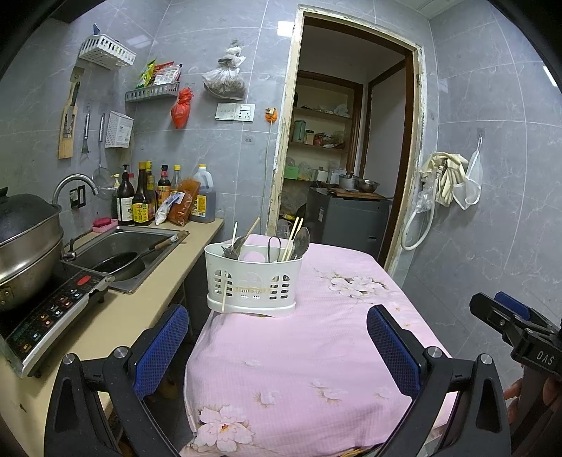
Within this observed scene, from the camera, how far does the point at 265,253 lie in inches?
17.44

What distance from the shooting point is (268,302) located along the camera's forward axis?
41.4 cm

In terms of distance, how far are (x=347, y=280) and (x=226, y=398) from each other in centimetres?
48.2

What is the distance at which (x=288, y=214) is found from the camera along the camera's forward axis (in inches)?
88.57

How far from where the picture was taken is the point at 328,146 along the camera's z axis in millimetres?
2079

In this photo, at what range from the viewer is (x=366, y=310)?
0.462 m

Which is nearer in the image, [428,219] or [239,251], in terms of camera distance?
[239,251]

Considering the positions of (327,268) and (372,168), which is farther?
(372,168)

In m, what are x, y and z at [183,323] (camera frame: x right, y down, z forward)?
(-0.050, 0.042, 0.102)

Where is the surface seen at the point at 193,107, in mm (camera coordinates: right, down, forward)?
(-385, -630, 795)

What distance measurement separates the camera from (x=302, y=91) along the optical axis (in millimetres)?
1907

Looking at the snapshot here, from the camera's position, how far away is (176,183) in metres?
0.894

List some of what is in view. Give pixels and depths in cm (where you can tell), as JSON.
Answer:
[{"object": "steel pot", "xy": [25, 246]}, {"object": "induction hob", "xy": [53, 313]}, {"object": "beige counter", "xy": [105, 330], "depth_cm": 27.5}, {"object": "open doorway", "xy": [344, 148], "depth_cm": 209.4}, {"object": "dark looped utensil", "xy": [274, 246]}, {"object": "pink flowered cloth", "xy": [308, 352], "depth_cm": 33.8}]

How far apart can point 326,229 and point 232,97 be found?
989mm

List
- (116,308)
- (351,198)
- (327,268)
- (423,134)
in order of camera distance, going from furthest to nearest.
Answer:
1. (351,198)
2. (423,134)
3. (327,268)
4. (116,308)

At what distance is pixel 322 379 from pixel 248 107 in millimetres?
986

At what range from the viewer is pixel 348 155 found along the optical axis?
2.053 metres

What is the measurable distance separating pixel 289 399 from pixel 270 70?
1.117m
